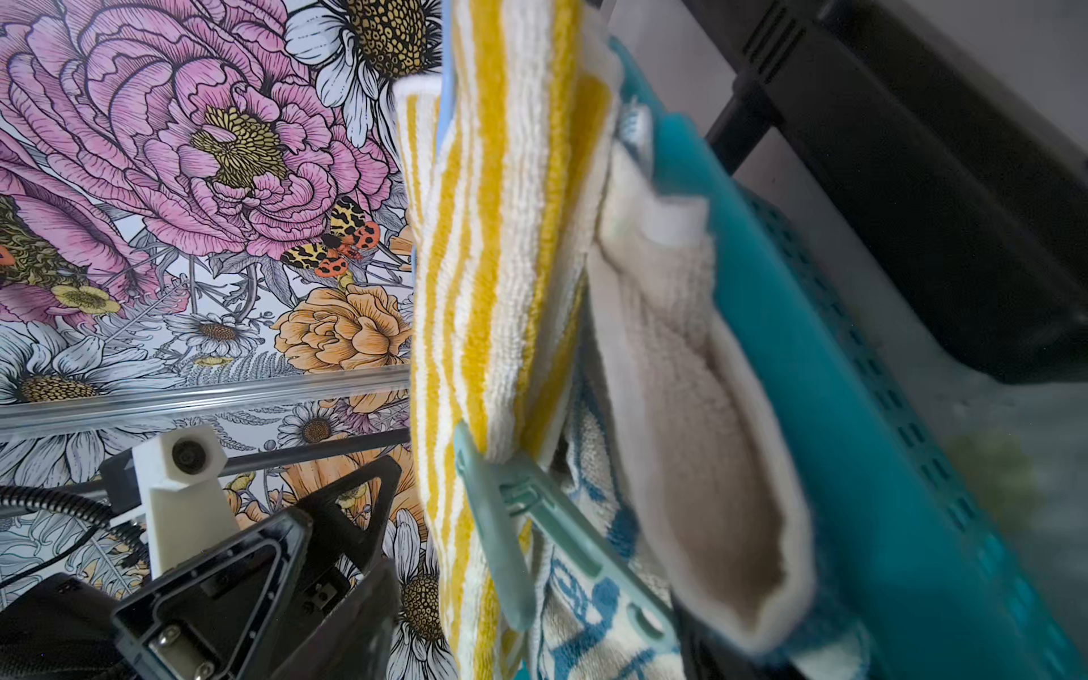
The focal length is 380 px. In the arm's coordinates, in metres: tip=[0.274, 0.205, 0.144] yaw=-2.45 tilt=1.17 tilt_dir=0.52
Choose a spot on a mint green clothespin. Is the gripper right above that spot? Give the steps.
Mint green clothespin: pixel (508, 489)
Spot straight below the gripper: (536, 572)
Offset right in the picture ~ -0.018 m
Offset up in the picture ~ 0.011 m
Picture right, in the arm's axes = (cos(yaw), sin(yaw)) = (cos(-2.45), sin(-2.45)) = (-0.770, -0.638)
Picture up, in the arm's axes = (-sin(yaw), cos(yaw)) = (0.638, -0.770)
Move = offset right * picture right + offset up * picture up = -0.018 * (-0.770, -0.638) + 0.011 * (0.638, -0.770) = (0.021, 0.003) m
Goal = tip + move = (0.274, 0.205) + (0.021, 0.003) = (0.295, 0.208) m
Length of the move = sqrt(0.021**2 + 0.003**2) = 0.021 m
Lined up (within 0.02 m)? 0.021 >= 0.02, so no
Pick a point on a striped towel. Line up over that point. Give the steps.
Striped towel: pixel (504, 192)
Spot straight below the gripper: (536, 572)
Offset right in the picture ~ -0.015 m
Offset up in the picture ~ 0.084 m
Picture right, in the arm's axes = (cos(yaw), sin(yaw)) = (cos(-2.45), sin(-2.45)) = (-0.770, -0.638)
Picture up, in the arm's axes = (-sin(yaw), cos(yaw)) = (0.638, -0.770)
Move = offset right * picture right + offset up * picture up = -0.015 * (-0.770, -0.638) + 0.084 * (0.638, -0.770) = (0.065, -0.055) m
Goal = tip + move = (0.274, 0.205) + (0.065, -0.055) = (0.339, 0.150) m
Length of the move = sqrt(0.065**2 + (-0.055)**2) = 0.085 m
Lined up to begin with (within 0.02 m)? 0.085 >= 0.02, so no
